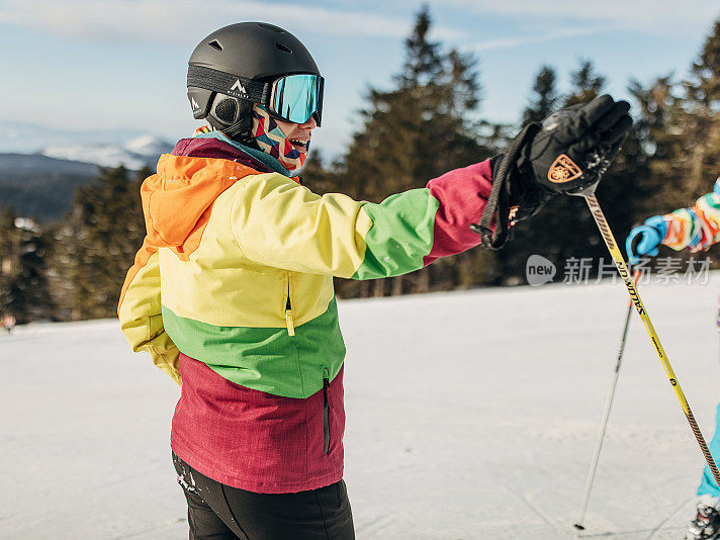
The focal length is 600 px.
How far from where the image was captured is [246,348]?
4.76 ft

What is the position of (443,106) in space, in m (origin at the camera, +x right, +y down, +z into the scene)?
(4.15, -8.14, 29.94)

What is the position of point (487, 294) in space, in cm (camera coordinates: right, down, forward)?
(265, 51, 1248)

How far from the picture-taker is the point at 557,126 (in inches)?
41.1

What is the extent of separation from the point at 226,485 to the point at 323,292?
1.83 ft

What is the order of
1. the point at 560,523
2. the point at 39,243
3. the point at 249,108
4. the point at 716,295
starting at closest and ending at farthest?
the point at 249,108
the point at 560,523
the point at 716,295
the point at 39,243

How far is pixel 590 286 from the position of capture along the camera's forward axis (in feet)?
42.7

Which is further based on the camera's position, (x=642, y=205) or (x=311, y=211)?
(x=642, y=205)

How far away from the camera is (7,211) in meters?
39.8

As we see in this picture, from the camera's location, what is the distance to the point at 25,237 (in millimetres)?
39879

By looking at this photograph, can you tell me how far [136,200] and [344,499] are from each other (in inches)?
1371

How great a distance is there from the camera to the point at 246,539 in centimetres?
156

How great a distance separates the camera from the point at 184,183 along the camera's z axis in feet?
4.29

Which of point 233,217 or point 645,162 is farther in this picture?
point 645,162

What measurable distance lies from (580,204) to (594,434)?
27.9 m

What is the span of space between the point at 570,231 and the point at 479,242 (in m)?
30.9

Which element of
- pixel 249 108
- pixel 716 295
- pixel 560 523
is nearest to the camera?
pixel 249 108

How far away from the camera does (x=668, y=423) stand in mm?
4442

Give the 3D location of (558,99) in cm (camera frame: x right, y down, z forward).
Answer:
(999, -857, 3036)

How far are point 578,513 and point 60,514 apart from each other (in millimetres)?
2650

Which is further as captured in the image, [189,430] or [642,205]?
[642,205]

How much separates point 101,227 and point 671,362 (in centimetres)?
3449

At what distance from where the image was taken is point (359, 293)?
3026cm
